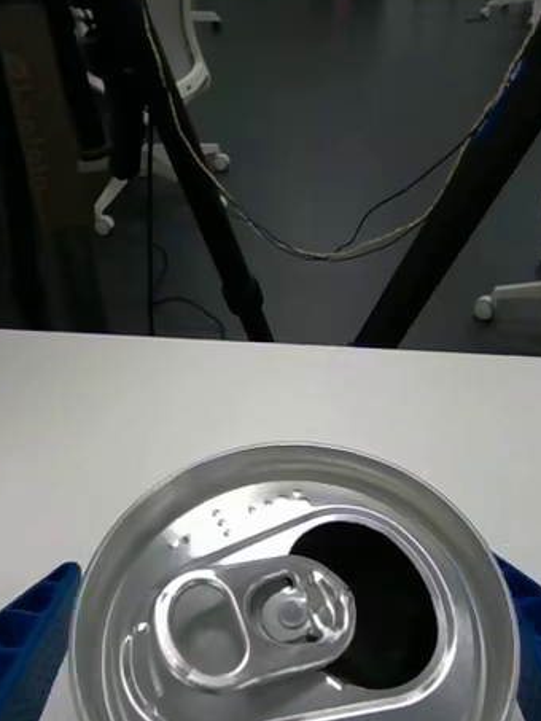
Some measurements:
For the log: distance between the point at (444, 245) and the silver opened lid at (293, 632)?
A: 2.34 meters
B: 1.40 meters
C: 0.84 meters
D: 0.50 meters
D: 0.50 meters

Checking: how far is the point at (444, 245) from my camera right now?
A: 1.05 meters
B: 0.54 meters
B: 0.54 meters

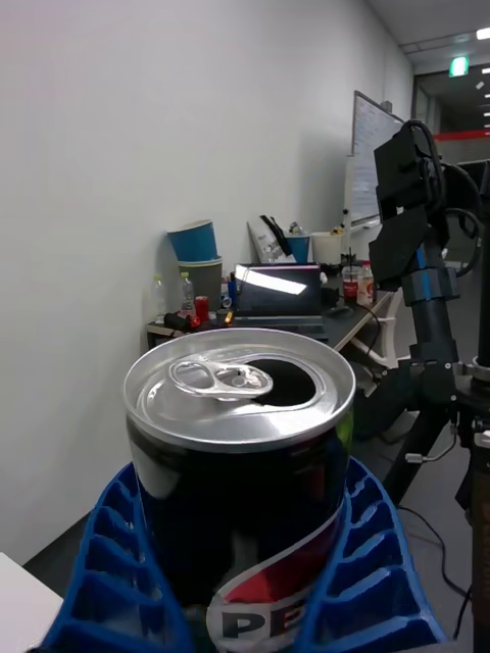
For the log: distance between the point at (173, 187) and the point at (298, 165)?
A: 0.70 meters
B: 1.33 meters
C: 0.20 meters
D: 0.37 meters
B: 1.33 meters

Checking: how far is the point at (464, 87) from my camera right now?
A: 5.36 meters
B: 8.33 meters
A: 5.36 meters

